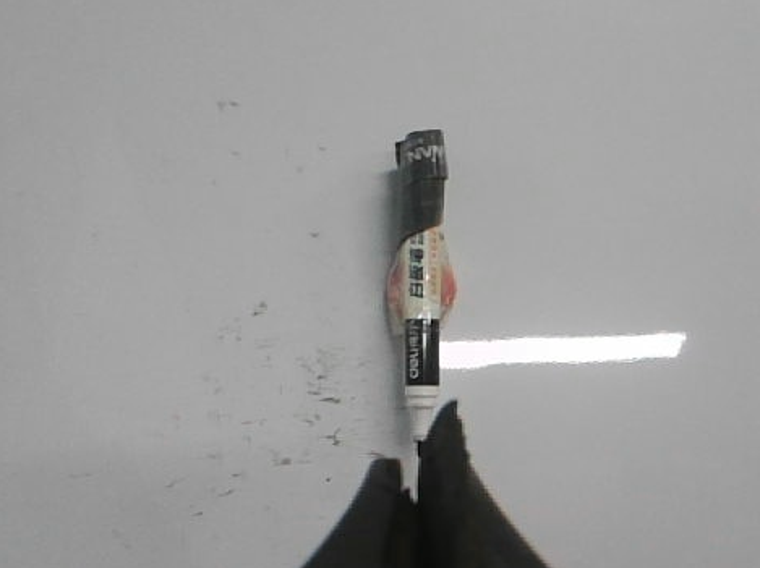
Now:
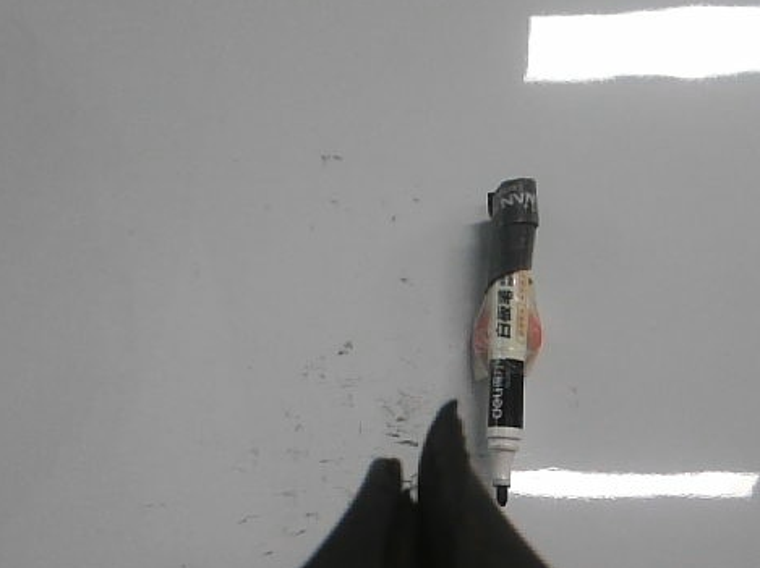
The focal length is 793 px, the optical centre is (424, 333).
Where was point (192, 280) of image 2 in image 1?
[92, 245]
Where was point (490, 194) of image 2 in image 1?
[397, 144]
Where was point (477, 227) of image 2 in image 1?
[386, 176]
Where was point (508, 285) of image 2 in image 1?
[419, 244]
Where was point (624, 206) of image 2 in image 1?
[533, 148]
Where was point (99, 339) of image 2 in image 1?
[1, 311]
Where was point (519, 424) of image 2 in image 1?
[436, 382]
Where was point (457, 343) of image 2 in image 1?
[372, 298]
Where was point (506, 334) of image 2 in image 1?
[419, 293]
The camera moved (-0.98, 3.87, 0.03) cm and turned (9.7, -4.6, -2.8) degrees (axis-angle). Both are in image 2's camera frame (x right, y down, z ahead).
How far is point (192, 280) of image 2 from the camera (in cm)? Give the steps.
In image 1: (92, 245)
Lens distortion: small
Corrected for the turn = (92, 245) rotated by (-9.7, 4.6, 2.8) degrees = (168, 366)
Disparity in y = 366 - 280 = 86 px
Pixels from centre = 366 - 333 = 33 px
Depth = (focal length · move down - pixels from centre · move ahead) / disparity = (793 · 3.87 - 33 · 0.03) / 86 = (3068.91 - 0.99) / 86 = 3067.92 / 86 = 35.7 cm
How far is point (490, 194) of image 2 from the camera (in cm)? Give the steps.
In image 1: (397, 144)
Lens distortion: small
Corrected for the turn = (397, 144) rotated by (-9.7, 4.6, 2.8) degrees = (467, 282)
Disparity in y = 282 - 194 = 88 px
Pixels from centre = 282 - 333 = -51 px
Depth = (focal length · move down - pixels from centre · move ahead) / disparity = (793 · 3.87 - (-51) · 0.03) / 88 = (3068.91 - (-1.53)) / 88 = 3070.44 / 88 = 34.9 cm
